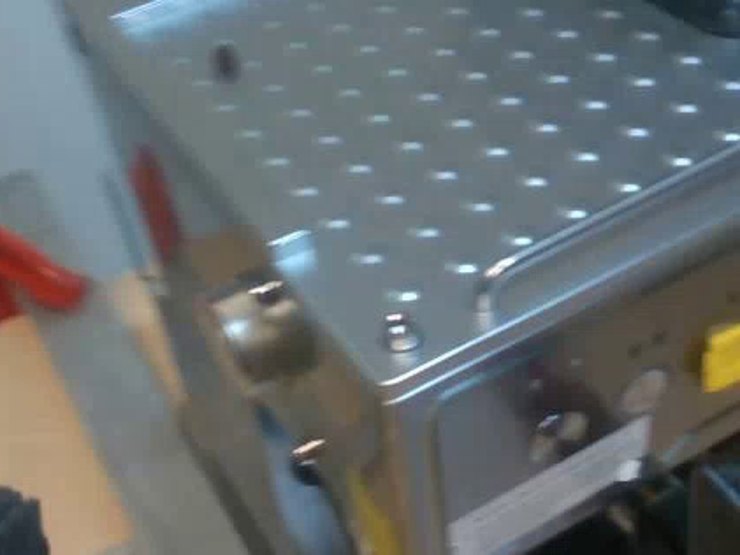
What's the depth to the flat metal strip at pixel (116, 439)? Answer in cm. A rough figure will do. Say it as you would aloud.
Sixty-one centimetres.
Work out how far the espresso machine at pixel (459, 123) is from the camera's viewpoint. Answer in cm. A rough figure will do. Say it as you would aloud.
Thirty-one centimetres.
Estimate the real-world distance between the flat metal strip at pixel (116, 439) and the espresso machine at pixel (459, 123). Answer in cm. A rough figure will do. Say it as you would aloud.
Thirty-seven centimetres.
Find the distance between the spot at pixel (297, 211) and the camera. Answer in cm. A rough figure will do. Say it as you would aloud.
Twenty-nine centimetres.
